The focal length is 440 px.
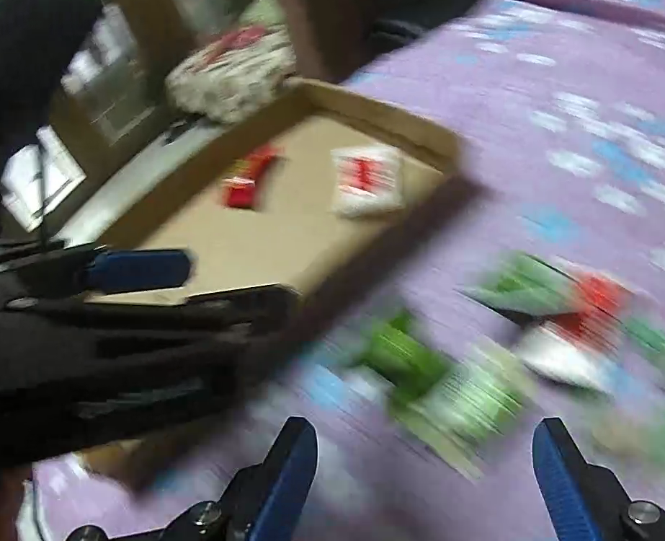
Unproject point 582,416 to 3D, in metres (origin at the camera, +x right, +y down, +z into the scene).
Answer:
(0.108, 0.064, 0.164)

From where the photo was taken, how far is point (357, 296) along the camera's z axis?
0.256 meters

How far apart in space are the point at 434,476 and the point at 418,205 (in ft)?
0.500

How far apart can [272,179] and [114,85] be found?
9.613 ft

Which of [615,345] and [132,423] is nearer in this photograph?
[132,423]

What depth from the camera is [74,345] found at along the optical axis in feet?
0.316

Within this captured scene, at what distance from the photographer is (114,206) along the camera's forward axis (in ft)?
7.969

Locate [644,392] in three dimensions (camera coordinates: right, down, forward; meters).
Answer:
(0.138, 0.054, 0.157)

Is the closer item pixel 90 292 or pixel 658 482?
pixel 658 482

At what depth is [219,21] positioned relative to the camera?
111.39 inches

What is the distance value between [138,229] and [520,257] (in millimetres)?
313

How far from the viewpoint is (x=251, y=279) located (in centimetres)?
28.8

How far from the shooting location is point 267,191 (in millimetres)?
345

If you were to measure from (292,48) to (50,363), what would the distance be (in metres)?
1.473

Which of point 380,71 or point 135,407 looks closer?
point 135,407

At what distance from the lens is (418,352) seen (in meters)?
0.184

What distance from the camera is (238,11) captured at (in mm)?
2875

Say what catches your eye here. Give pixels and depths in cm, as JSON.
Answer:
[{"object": "red label", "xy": [369, 179], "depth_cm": 29.9}, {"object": "red candy packet", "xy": [246, 179], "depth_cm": 33.7}, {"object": "shallow cardboard tray", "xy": [401, 125], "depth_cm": 30.4}]
